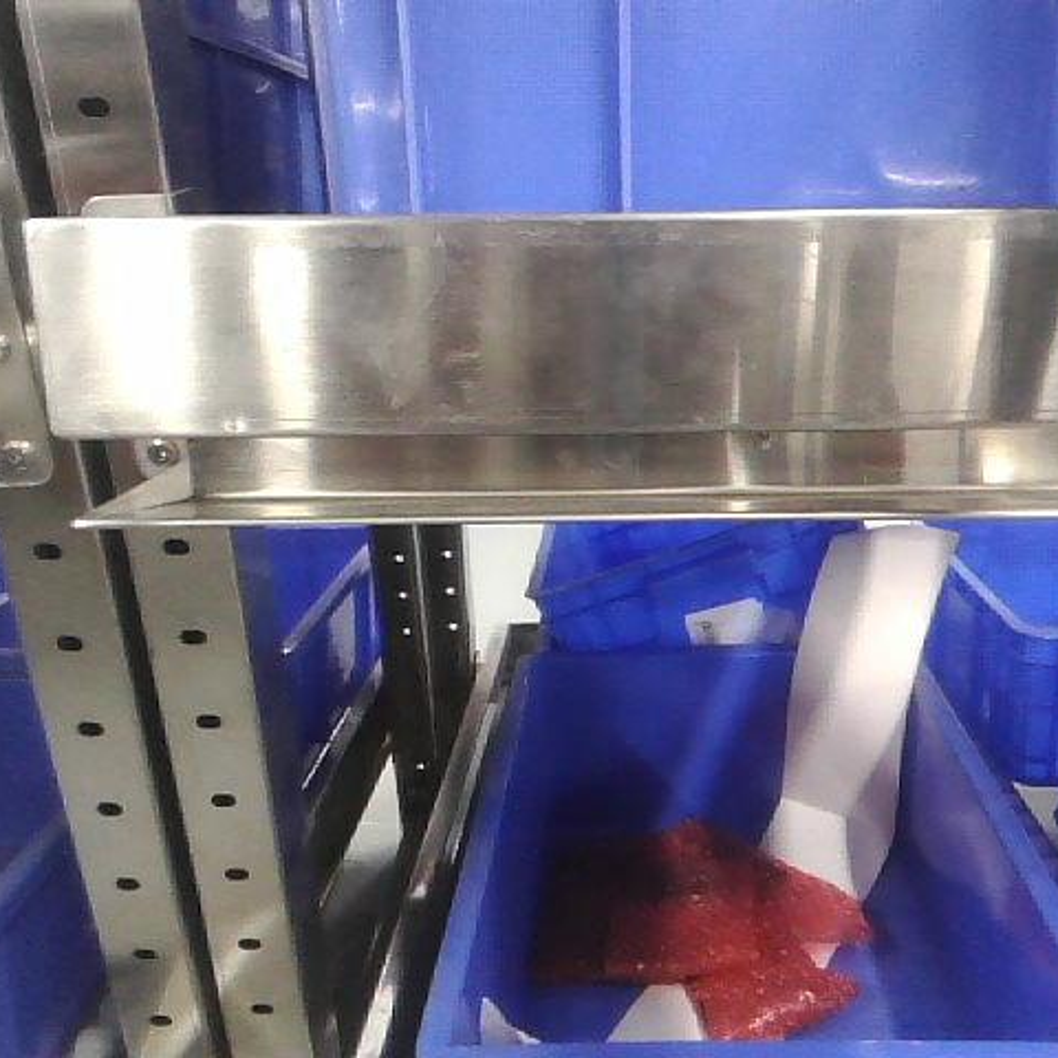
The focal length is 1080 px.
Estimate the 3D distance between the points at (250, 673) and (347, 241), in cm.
28.3
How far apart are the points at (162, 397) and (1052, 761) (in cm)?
94.8
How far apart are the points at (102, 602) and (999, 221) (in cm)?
43.3
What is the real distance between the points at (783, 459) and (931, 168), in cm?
10.7
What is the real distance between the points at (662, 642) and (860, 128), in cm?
70.1
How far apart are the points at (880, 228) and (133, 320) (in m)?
0.238
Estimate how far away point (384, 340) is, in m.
0.346
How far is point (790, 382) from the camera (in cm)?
34.8
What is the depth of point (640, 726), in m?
0.978
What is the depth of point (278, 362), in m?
0.347
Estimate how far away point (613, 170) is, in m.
0.345
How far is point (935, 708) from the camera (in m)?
0.861
